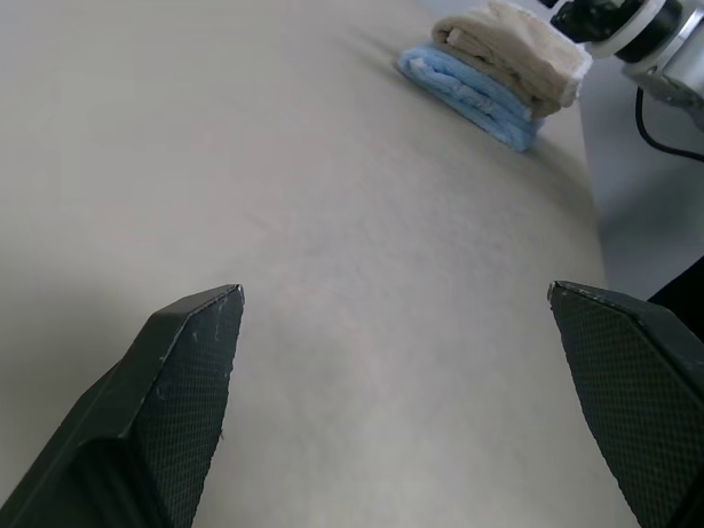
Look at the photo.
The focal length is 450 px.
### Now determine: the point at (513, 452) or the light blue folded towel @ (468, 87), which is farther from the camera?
light blue folded towel @ (468, 87)

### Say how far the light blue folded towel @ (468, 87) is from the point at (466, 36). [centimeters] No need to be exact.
5

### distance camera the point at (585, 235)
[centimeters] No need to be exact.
37

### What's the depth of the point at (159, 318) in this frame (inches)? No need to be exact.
3

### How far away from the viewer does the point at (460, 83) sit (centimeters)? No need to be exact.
42

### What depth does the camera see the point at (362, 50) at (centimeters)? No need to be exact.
44

